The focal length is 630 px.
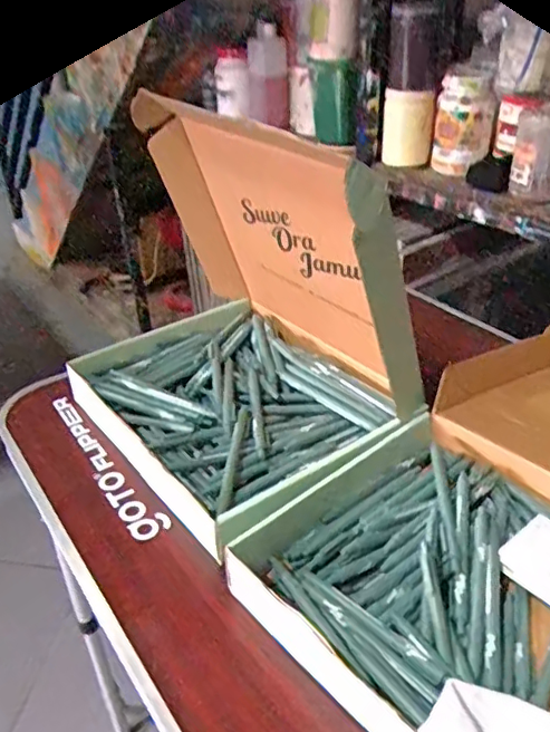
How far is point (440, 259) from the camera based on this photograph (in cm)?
112.0

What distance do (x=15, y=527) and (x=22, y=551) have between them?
0.190ft

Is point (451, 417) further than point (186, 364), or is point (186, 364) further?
point (186, 364)

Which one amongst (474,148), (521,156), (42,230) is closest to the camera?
(521,156)

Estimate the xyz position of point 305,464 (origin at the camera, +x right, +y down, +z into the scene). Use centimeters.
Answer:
(2.7, 8.8, 56.5)

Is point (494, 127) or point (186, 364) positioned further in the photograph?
point (494, 127)

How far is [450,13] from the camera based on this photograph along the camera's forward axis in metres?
1.029

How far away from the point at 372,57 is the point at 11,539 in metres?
1.136

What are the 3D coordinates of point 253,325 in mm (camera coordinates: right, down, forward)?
(-25, -49, 755)

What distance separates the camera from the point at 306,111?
1.228 metres

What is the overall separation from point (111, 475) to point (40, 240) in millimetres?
1684

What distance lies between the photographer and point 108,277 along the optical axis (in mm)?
1821

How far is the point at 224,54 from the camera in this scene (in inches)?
50.05

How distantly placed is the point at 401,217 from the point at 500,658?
31.48 inches

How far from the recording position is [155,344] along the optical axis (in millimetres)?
721

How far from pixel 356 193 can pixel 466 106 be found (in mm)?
711

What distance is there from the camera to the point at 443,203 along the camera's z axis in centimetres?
104.3

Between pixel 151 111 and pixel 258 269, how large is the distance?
0.209 m

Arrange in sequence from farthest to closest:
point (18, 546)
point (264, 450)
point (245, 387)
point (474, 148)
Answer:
point (18, 546) → point (474, 148) → point (245, 387) → point (264, 450)

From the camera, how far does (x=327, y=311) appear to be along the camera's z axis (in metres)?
0.832

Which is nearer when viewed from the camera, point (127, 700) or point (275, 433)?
point (275, 433)

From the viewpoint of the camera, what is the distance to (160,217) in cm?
168.8

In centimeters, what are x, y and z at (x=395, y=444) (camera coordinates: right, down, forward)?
(11.0, 7.2, 57.7)
